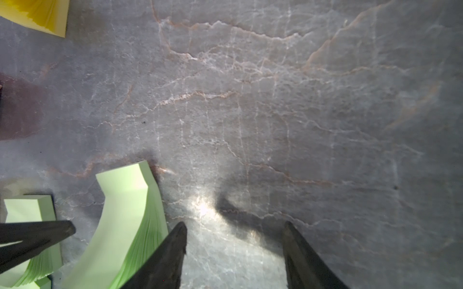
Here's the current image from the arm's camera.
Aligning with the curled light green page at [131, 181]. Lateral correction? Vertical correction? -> Left: 8.1 centimeters, up: 0.4 centimeters
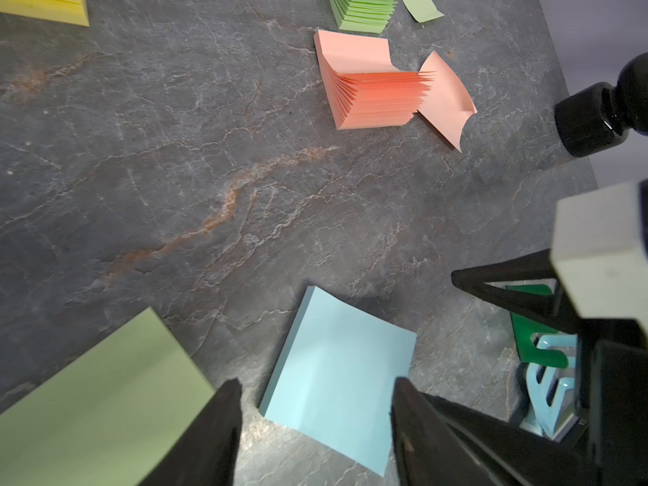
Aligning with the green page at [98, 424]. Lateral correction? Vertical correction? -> Left: 9.5 centimeters, down: 3.6 centimeters
